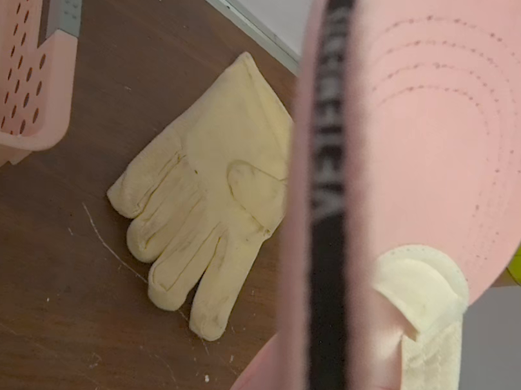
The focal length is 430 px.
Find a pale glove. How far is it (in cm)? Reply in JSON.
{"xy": [202, 188], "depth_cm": 36.2}
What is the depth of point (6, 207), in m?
0.26
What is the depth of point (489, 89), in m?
0.11
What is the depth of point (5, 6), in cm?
28.3
